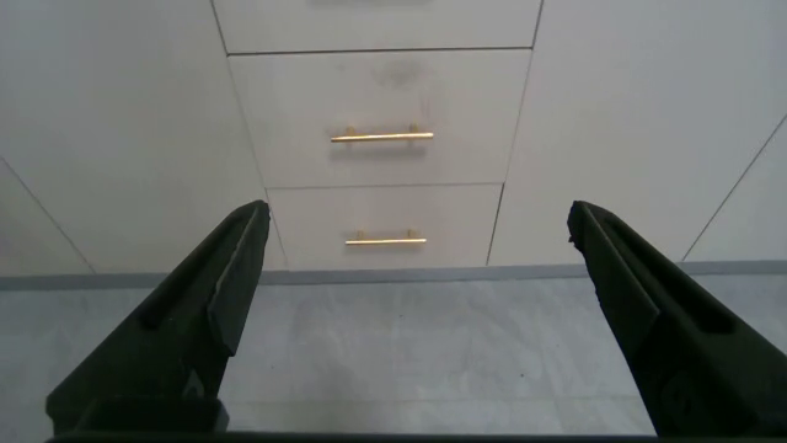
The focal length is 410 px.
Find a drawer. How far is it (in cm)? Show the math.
Location: (444, 213)
Opposite edges: (279, 230), (491, 225)
Apparent size = sqrt((491 - 279)^2 + (230 - 225)^2) = 212 px
Real size ≈ 35.8 cm
Depth = focal length * real size / apparent size = 410 * 35.8 / 212 = 69.2 cm
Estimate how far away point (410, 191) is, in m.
0.63
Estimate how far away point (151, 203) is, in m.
0.64
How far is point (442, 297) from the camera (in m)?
0.81
